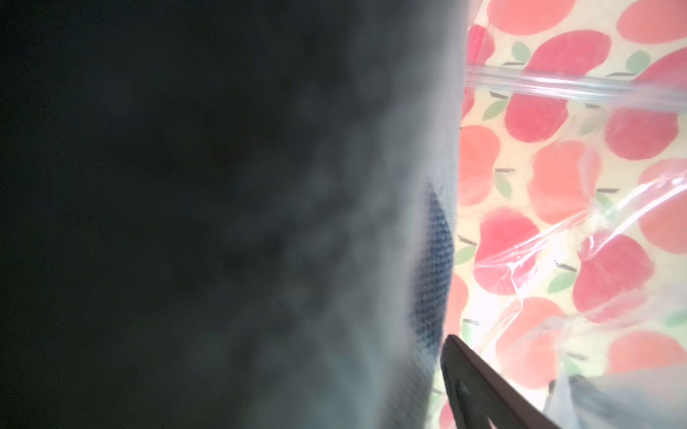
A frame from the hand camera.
how far away is the spot at 517,241 from the camera in this shot
I need it in centimeters. Reply in plain English.
It's about 54 centimetres away.
How much further from the lens than the spot at 207,353 is the spot at 535,387 (centimeters)? Reply in plain English.
The gap is 46 centimetres.
If I'm looking through this camera, how far away is the spot at 563,151 (centimeters)? Reply in plain English.
Its depth is about 53 centimetres.
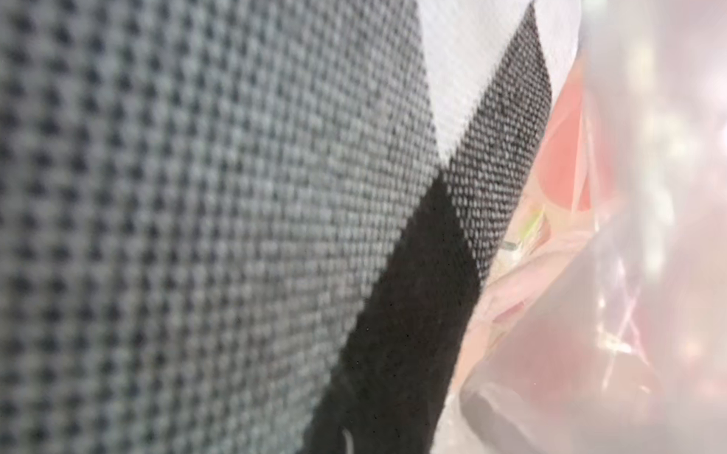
how far away is the spot at 408,149 from the camera in this shot
I need it in centimeters. Reply in plain English.
It's about 8 centimetres away.
If I'm looking through this camera, how far away is the spot at 400,14 (centimeters)? Reply in plain English.
Its depth is about 7 centimetres.
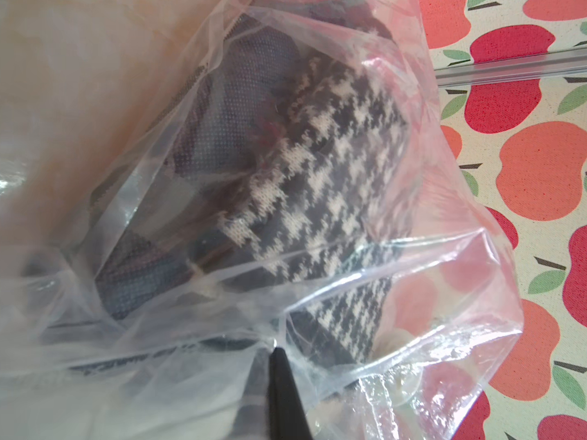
how far away is the spot at 583,43 from the camera in this shot
I need it in centimeters. Reply in plain English.
It's about 53 centimetres away.
If I'm looking through this camera, how far away is the spot at 395,106 (centimeters)? Reply in plain English.
Its depth is about 18 centimetres.
